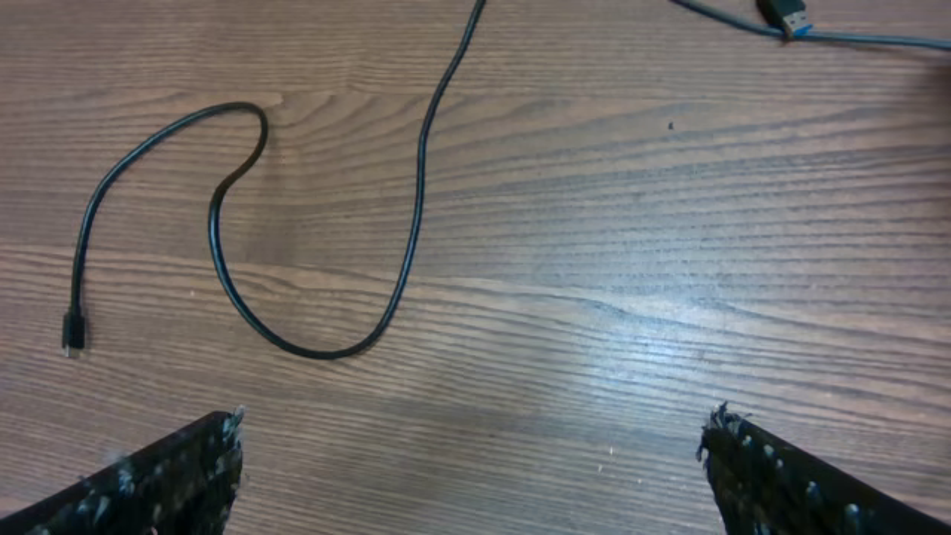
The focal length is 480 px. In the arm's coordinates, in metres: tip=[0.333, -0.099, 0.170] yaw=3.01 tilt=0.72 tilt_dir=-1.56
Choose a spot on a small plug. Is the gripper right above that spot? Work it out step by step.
Small plug: at (70, 335)
Where the gripper would land: (515, 410)
Gap right in the picture ≈ -0.280 m
Gap up in the picture ≈ 0.043 m
Picture right, in the arm's axes = (cos(yaw), sin(yaw)) = (cos(3.01), sin(3.01)) = (-0.991, 0.131)
Picture up, in the arm's axes = (-sin(yaw), cos(yaw)) = (-0.131, -0.991)
Move = gap right * picture right + gap up * picture up = -0.280 * (-0.991, 0.131) + 0.043 * (-0.131, -0.991) = (0.272, -0.079) m
New position = tip + move = (0.333, -0.099) + (0.272, -0.079) = (0.605, -0.178) m
Distance to move = sqrt(0.272^2 + (-0.079)^2) = 0.283 m
Lined up (within 0.02 m)? 0.283 >= 0.02, so no
